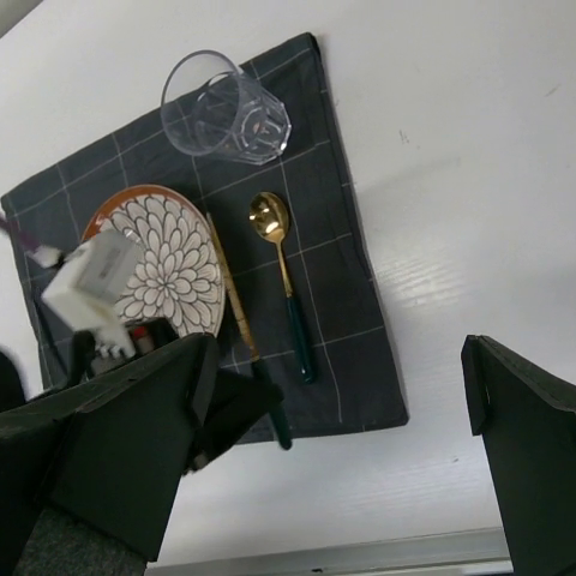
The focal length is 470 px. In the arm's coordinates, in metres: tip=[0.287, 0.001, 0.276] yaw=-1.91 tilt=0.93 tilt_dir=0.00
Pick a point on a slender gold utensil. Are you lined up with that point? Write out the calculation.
Slender gold utensil: at (280, 426)
Spot straight below the gripper: (479, 304)
Gap right in the image ≈ -0.159 m
Gap up in the image ≈ -0.107 m
Image right, in the arm's axes = (cos(yaw), sin(yaw)) = (cos(-1.91), sin(-1.91)) = (-0.333, -0.943)
Image up, in the arm's axes = (-sin(yaw), cos(yaw)) = (0.943, -0.333)
Move = gap right × image right + gap up × image up = -0.159 × (-0.333, -0.943) + (-0.107) × (0.943, -0.333) = (-0.048, 0.186) m
Target = tip + move = (0.287, 0.001) + (-0.048, 0.186) = (0.239, 0.187) m
Distance to move = √((-0.048)² + 0.186²) = 0.192 m
Lined up (within 0.02 m)? 0.192 ≥ 0.02, so no
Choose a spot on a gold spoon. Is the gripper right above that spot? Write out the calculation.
Gold spoon: at (269, 216)
Spot straight below the gripper: (479, 304)
Gap right in the image ≈ -0.189 m
Gap up in the image ≈ 0.078 m
Image right, in the arm's axes = (cos(yaw), sin(yaw)) = (cos(-1.91), sin(-1.91)) = (-0.333, -0.943)
Image up, in the arm's axes = (-sin(yaw), cos(yaw)) = (0.943, -0.333)
Move = gap right × image right + gap up × image up = -0.189 × (-0.333, -0.943) + 0.078 × (0.943, -0.333) = (0.136, 0.152) m
Target = tip + move = (0.287, 0.001) + (0.136, 0.152) = (0.423, 0.153) m
Distance to move = √(0.136² + 0.152²) = 0.204 m
Lined up (within 0.02 m)? 0.204 ≥ 0.02, so no
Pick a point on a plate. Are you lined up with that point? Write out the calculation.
Plate: at (175, 285)
Spot straight below the gripper: (479, 304)
Gap right in the image ≈ -0.313 m
Gap up in the image ≈ 0.013 m
Image right, in the arm's axes = (cos(yaw), sin(yaw)) = (cos(-1.91), sin(-1.91)) = (-0.333, -0.943)
Image up, in the arm's axes = (-sin(yaw), cos(yaw)) = (0.943, -0.333)
Move = gap right × image right + gap up × image up = -0.313 × (-0.333, -0.943) + 0.013 × (0.943, -0.333) = (0.116, 0.291) m
Target = tip + move = (0.287, 0.001) + (0.116, 0.291) = (0.403, 0.292) m
Distance to move = √(0.116² + 0.291²) = 0.313 m
Lined up (within 0.02 m)? 0.313 ≥ 0.02, so no
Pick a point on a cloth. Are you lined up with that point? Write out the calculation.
Cloth: at (354, 396)
Spot straight below the gripper: (479, 304)
Gap right in the image ≈ -0.109 m
Gap up in the image ≈ -0.085 m
Image right, in the arm's axes = (cos(yaw), sin(yaw)) = (cos(-1.91), sin(-1.91)) = (-0.333, -0.943)
Image up, in the arm's axes = (-sin(yaw), cos(yaw)) = (0.943, -0.333)
Move = gap right × image right + gap up × image up = -0.109 × (-0.333, -0.943) + (-0.085) × (0.943, -0.333) = (-0.044, 0.131) m
Target = tip + move = (0.287, 0.001) + (-0.044, 0.131) = (0.243, 0.132) m
Distance to move = √((-0.044)² + 0.131²) = 0.138 m
Lined up (within 0.02 m)? 0.138 ≥ 0.02, so no
